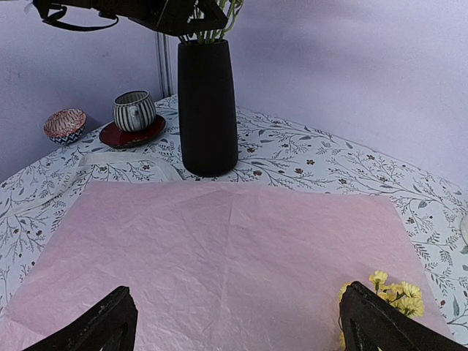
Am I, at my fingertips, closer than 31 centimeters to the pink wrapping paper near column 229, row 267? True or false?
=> true
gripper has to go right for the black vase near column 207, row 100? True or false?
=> false
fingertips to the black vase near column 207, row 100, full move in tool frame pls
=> 3.9 centimeters left, 3.7 centimeters up and 28.9 centimeters forward
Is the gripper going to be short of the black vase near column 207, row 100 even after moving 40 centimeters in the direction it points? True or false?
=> false
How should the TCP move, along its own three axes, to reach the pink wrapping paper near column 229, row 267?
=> 0.7 centimeters left, 12.8 centimeters down and 14.2 centimeters forward
